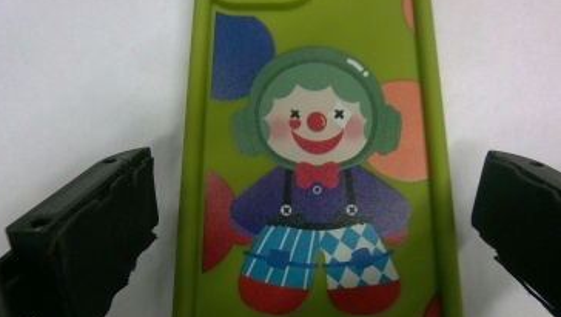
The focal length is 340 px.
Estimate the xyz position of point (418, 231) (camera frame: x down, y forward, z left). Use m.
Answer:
(0.020, 0.091, -0.037)

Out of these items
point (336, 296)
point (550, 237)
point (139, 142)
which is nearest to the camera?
point (550, 237)

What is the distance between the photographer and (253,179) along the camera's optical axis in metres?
0.095

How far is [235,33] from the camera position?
0.105 meters

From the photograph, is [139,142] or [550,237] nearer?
[550,237]

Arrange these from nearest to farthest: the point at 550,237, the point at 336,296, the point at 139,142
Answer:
the point at 550,237, the point at 336,296, the point at 139,142

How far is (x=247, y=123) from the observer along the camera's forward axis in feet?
0.322

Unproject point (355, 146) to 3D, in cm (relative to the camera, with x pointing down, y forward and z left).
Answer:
(-0.3, 9.5, -2.1)

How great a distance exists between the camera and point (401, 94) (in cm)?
9.8

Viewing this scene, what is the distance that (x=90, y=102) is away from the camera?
0.373 feet

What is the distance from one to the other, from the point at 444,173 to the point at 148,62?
10.2cm

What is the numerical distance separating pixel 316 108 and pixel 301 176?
2.1 cm

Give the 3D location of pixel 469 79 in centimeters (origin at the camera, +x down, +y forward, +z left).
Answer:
(-2.6, 11.0, -6.3)

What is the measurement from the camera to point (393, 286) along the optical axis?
0.088 meters

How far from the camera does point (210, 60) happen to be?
0.339ft

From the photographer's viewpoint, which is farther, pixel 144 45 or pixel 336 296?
pixel 144 45

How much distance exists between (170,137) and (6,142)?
0.182 feet

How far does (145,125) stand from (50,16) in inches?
2.27

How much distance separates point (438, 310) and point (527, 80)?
8.0 cm

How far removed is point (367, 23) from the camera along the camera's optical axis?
104 millimetres

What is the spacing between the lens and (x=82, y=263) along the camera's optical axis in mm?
61

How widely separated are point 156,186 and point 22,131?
5.1 cm

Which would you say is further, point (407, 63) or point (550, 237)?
point (407, 63)
